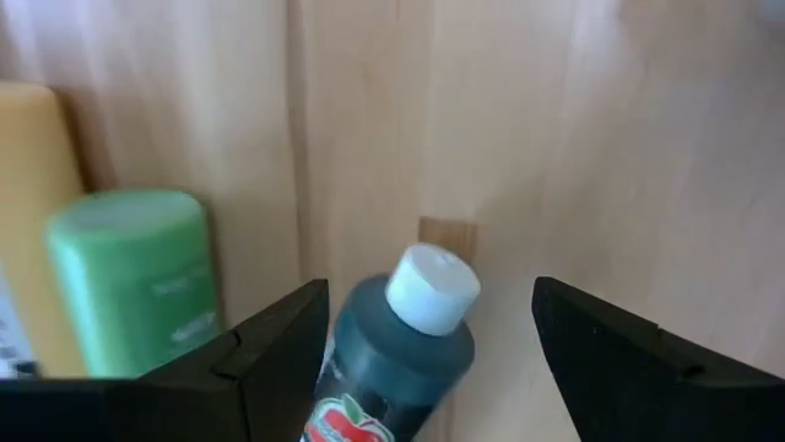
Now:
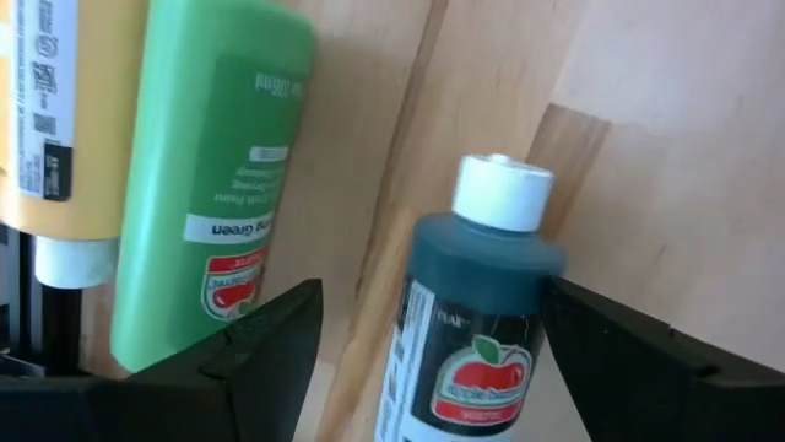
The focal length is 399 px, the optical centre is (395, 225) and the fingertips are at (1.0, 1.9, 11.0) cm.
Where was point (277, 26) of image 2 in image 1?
[162, 240]
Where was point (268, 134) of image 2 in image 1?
[184, 318]
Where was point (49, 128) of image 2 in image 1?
[10, 354]
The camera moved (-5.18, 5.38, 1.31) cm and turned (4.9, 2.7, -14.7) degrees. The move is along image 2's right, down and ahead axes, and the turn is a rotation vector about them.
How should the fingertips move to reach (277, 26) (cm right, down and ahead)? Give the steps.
Match in image 1: (162, 240)
Lens distortion: small
With the camera's turn undone = (162, 240) rotated by (-4.9, -2.7, 14.7) degrees = (136, 211)
Shift in y = 211 − 26 = 185 px
Pixels from centre = 211 − 225 = -14 px
Depth = (focal length × move down − pixels from centre × move ahead) / shift = (399 × 5.38 − (-14) × 1.31) / 185 = (2146.62 − (-18.34)) / 185 = 2164.96 / 185 = 11.7 cm
Right of the camera = (x − centre x) × depth / focal length = (277 − 395) × 11.7 / 399 = -3.5 cm
Down from the camera = (y − centre y) × depth / focal length = (26 − 225) × 11.7 / 399 = -5.8 cm
Offset = (right, down, depth) − fingertips = (-3.5, -5.8, 11.7) − (1.0, 1.9, 11.0) = (-4.5, -7.7, 0.7) cm
Is that point where the fingertips would close? no
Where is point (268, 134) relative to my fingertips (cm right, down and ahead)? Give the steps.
Match in image 1: (184, 318)
Lens distortion: small
With the camera's turn undone = (184, 318) rotated by (-4.9, -2.7, 14.7) degrees = (133, 295)
Shift in y = 295 − 134 = 161 px
Pixels from centre = 295 − 225 = 70 px
Depth = (focal length × move down − pixels from centre × move ahead) / shift = (399 × 5.38 − 70 × 1.31) / 161 = (2146.62 − 91.7) / 161 = 2054.92 / 161 = 12.8 cm
Right of the camera = (x − centre x) × depth / focal length = (268 − 395) × 12.8 / 399 = -4.1 cm
Down from the camera = (y − centre y) × depth / focal length = (134 − 225) × 12.8 / 399 = -2.9 cm
Offset = (right, down, depth) − fingertips = (-4.1, -2.9, 12.8) − (1.0, 1.9, 11.0) = (-5.1, -4.8, 1.8) cm
Is that point where the fingertips would close? no
